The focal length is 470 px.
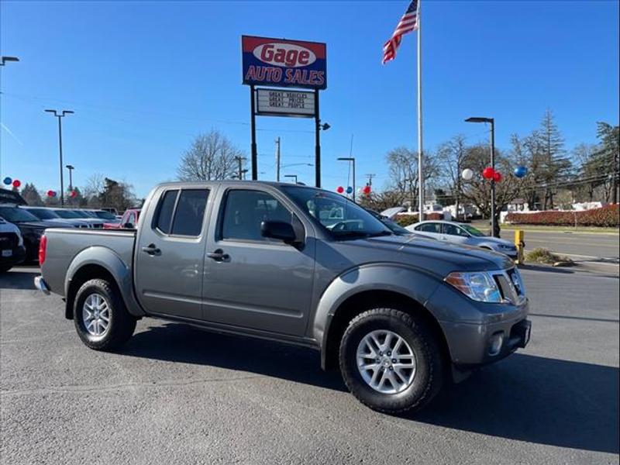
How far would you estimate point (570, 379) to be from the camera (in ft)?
14.8

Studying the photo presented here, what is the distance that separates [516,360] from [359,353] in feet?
7.41

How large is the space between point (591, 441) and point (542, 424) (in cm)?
38

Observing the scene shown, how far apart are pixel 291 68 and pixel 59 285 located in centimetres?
1465

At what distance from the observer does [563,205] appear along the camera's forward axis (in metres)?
73.1

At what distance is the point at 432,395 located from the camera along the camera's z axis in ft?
11.7

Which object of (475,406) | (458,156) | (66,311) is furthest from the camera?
(458,156)

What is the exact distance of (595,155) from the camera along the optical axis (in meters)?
72.1

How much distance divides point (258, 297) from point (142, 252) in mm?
1542

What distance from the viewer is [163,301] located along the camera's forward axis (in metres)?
4.83

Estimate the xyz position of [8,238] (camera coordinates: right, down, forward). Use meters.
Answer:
(-7.09, 0.14, 11.14)

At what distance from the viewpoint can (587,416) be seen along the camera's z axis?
12.1 feet

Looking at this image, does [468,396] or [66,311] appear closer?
[468,396]

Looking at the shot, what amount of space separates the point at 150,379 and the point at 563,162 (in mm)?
85408

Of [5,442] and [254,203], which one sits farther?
[254,203]

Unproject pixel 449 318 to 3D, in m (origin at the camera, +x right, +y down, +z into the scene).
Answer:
(1.02, 0.63, 3.47)

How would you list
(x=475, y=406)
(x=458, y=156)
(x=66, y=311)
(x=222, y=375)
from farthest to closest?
(x=458, y=156)
(x=66, y=311)
(x=222, y=375)
(x=475, y=406)

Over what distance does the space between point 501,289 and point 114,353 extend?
410cm

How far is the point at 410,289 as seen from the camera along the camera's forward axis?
142 inches

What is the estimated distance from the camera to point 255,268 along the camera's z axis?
14.0 ft

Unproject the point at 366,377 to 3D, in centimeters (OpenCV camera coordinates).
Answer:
(45, 117, 383)

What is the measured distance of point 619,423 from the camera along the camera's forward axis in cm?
285

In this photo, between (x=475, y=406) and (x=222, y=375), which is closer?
(x=475, y=406)
